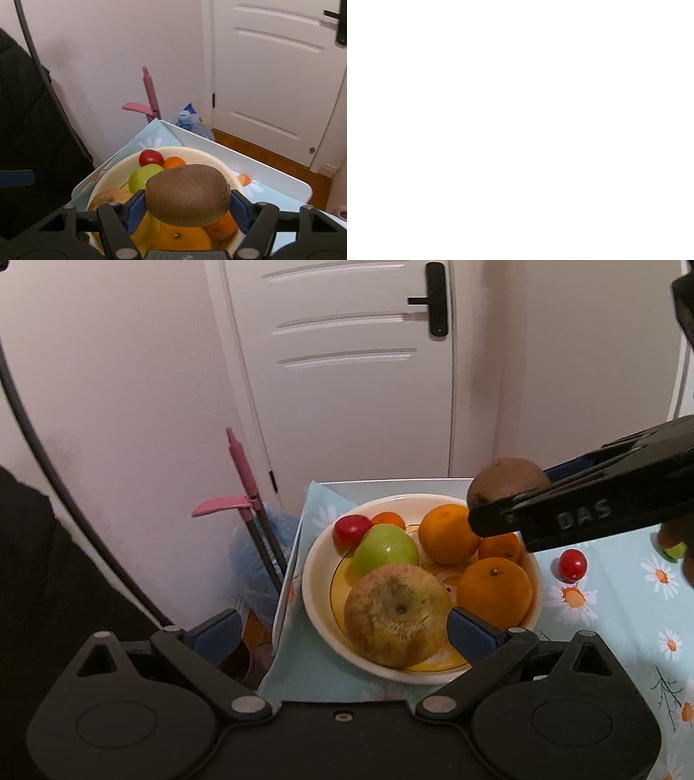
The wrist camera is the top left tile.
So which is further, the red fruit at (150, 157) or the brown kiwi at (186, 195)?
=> The red fruit.
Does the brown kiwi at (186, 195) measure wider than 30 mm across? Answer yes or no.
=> Yes.
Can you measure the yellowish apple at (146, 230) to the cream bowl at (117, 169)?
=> 118 mm.
